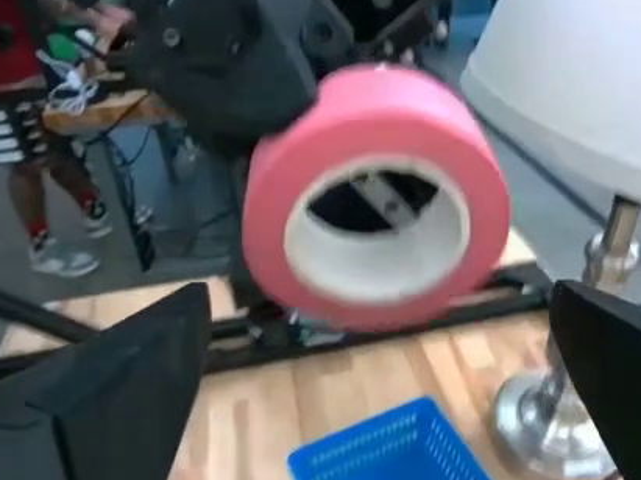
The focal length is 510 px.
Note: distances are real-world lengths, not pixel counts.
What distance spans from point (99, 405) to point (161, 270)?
211.2 centimetres

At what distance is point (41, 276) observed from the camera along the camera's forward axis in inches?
85.28

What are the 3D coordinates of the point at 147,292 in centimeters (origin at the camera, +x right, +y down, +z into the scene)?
(-25.5, 7.7, 76.6)

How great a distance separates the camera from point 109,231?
2.354 m

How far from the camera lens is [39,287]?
2.110m

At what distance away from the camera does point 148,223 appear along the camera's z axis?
7.175ft

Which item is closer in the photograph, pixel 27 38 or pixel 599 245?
pixel 599 245

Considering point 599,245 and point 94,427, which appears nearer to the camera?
point 94,427

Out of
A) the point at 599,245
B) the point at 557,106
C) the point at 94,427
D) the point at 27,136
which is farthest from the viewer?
the point at 27,136

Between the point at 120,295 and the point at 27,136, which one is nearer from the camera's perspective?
the point at 120,295

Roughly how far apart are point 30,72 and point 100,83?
0.326m

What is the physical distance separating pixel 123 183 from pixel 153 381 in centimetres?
179.9

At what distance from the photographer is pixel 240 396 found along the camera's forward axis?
0.599 m

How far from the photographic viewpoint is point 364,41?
0.192 m

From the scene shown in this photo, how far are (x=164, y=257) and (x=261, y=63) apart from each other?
6.981ft

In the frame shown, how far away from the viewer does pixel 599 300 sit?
0.097m

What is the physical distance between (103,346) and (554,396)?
1.594 feet

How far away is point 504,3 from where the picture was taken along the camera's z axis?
301 millimetres

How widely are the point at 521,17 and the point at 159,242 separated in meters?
2.049

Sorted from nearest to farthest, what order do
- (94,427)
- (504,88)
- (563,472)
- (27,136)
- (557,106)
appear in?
1. (94,427)
2. (557,106)
3. (504,88)
4. (563,472)
5. (27,136)

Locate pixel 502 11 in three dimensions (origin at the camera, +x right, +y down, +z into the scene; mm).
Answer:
(112, -140, 300)

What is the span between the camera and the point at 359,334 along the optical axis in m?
0.640

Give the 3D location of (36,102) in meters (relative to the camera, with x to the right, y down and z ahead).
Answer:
(-0.853, -0.417, 1.552)
